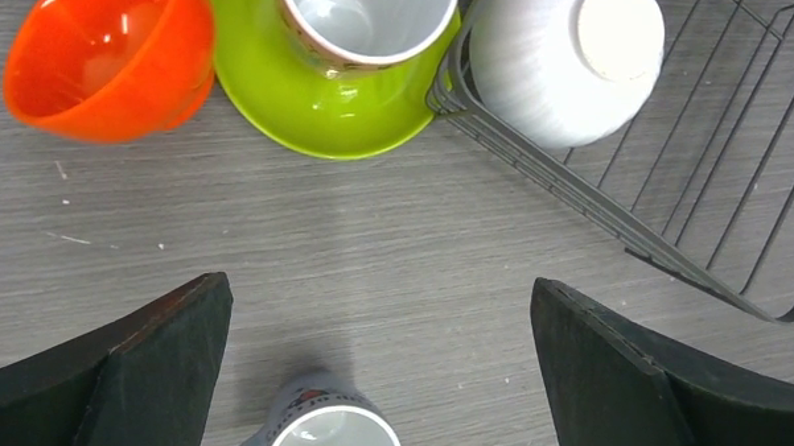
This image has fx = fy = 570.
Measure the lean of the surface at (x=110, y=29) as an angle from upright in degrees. ~81 degrees.
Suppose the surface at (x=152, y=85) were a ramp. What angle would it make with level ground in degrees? ~60 degrees.
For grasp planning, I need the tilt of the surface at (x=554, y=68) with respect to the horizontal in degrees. ~40 degrees.
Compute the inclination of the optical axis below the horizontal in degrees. ~74 degrees.
